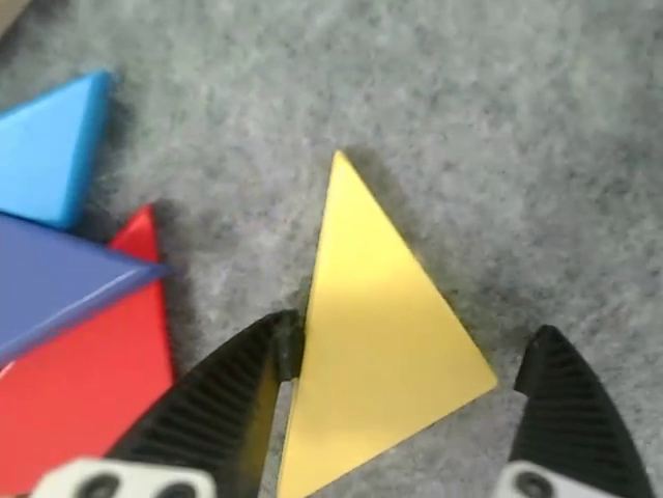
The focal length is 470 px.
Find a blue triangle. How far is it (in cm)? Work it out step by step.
Position in the image: (52, 134)
Edge pixels: (34, 220), (58, 88)
Apparent size = √((58 − 34)² + (220 − 88)²) = 134 px
True size ≈ 2.5 cm
Depth = focal length × true size ÷ apparent size = 470 × 2.5 ÷ 134 = 8.8 cm
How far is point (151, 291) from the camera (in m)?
0.095
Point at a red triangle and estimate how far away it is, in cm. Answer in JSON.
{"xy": [79, 389], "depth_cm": 10.5}
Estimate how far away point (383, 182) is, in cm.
9.6
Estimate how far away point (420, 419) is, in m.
0.116
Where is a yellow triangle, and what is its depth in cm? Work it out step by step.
Position in the image: (392, 362)
Edge pixels: (306, 324), (480, 354)
Apparent size = √((480 − 306)² + (354 − 324)²) = 177 px
True size ≈ 4.1 cm
Depth = focal length × true size ÷ apparent size = 470 × 4.1 ÷ 177 = 10.9 cm
